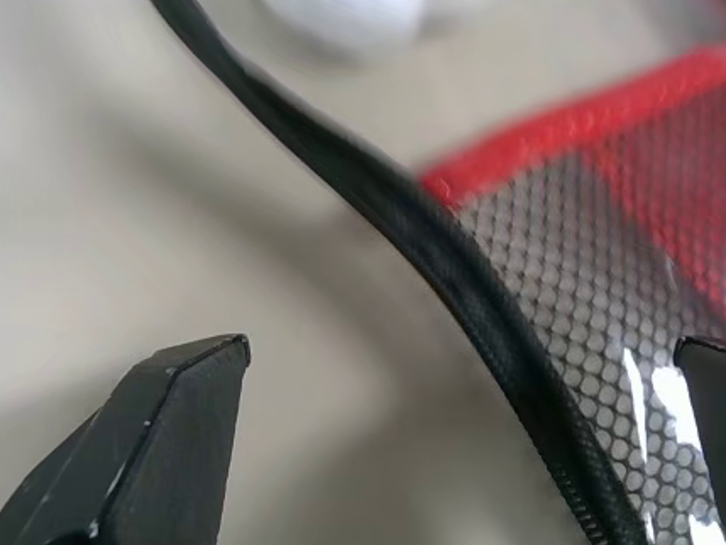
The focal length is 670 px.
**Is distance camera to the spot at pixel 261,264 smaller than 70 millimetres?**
No.

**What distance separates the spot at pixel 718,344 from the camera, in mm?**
I'd say 92 millimetres.

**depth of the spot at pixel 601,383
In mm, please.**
The spot at pixel 601,383 sits about 117 millimetres away.

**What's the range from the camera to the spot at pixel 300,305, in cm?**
12.5 centimetres.

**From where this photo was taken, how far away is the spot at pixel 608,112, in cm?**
It's about 15.0 centimetres away.

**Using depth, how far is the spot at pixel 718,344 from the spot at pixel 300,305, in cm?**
7.1 centimetres or so.

